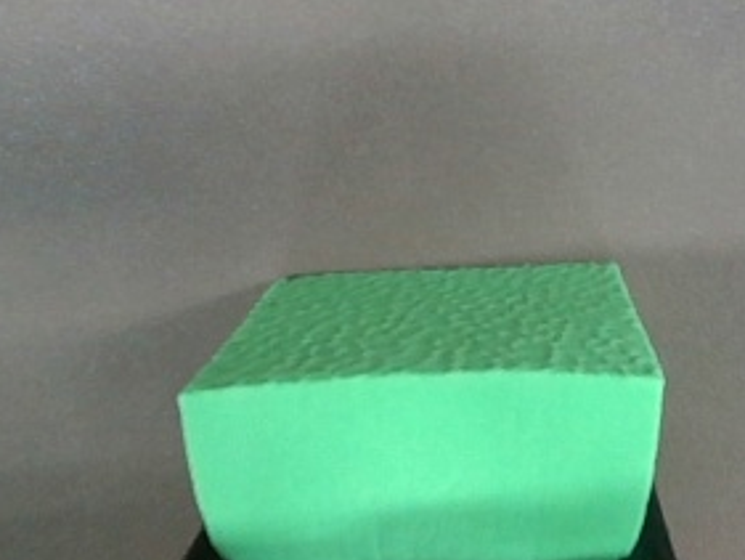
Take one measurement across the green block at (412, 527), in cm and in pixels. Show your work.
True size: about 5.3 cm
Edge pixels: (212, 536), (639, 518)
Apparent size = sqrt((639 - 212)^2 + (536 - 518)^2) = 427 px
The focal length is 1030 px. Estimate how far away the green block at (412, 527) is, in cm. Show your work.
Depth = focal length * true size / apparent size = 1030 * 5.3 / 427 = 12.8 cm
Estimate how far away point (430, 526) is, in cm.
12.4
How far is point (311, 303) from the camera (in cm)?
16.2
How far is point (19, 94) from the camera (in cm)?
17.9
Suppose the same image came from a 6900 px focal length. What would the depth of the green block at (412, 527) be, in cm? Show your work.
Depth = focal length * true size / apparent size = 6900 * 5.3 / 427 = 85.6 cm
